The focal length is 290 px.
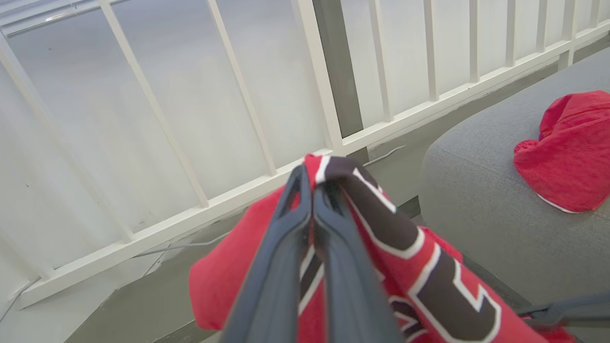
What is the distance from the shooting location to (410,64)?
1122 mm

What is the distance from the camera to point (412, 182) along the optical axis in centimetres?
92.1

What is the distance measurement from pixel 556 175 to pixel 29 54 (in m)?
1.082

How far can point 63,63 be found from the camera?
684mm

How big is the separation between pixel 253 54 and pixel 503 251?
805mm

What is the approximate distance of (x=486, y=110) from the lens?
643 millimetres

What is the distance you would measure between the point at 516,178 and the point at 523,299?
26.9 cm

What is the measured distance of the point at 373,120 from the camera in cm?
113.0

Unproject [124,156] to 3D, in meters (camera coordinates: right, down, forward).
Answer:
(-0.528, -0.044, 0.836)

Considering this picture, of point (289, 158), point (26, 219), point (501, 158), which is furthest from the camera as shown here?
point (289, 158)

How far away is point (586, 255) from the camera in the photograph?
1.287 ft

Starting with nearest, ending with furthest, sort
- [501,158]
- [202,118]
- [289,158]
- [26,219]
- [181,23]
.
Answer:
[501,158]
[26,219]
[181,23]
[202,118]
[289,158]

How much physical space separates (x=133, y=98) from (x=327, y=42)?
600mm

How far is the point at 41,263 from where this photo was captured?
63.2 centimetres

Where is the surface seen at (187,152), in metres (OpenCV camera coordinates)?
(-0.368, -0.060, 0.905)

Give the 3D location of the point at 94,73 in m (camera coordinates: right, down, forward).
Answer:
(-0.550, -0.256, 0.727)

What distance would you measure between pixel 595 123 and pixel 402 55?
80.6cm

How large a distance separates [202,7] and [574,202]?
0.901 meters

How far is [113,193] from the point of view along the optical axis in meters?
0.844

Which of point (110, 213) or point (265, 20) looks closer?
point (110, 213)

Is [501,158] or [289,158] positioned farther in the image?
[289,158]

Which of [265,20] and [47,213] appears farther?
[265,20]

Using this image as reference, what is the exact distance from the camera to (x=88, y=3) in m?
0.535
